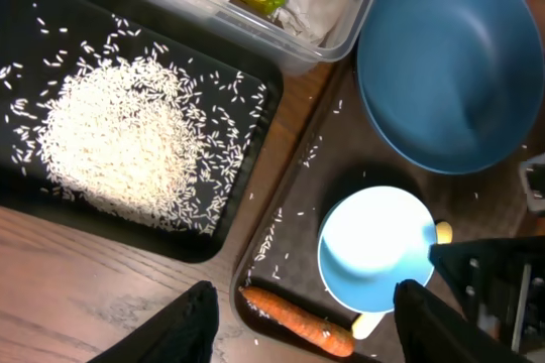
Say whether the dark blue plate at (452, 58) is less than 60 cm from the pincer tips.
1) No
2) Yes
2) Yes

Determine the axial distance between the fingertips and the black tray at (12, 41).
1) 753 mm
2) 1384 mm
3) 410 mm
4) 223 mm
4) 223 mm

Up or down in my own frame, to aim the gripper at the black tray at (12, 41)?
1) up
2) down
1) up

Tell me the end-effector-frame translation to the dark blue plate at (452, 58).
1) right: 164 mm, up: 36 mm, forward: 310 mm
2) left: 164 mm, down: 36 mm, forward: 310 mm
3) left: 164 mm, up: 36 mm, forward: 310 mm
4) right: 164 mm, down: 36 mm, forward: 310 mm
1) right: 164 mm, up: 36 mm, forward: 310 mm

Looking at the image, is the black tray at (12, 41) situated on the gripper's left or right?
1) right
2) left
2) left

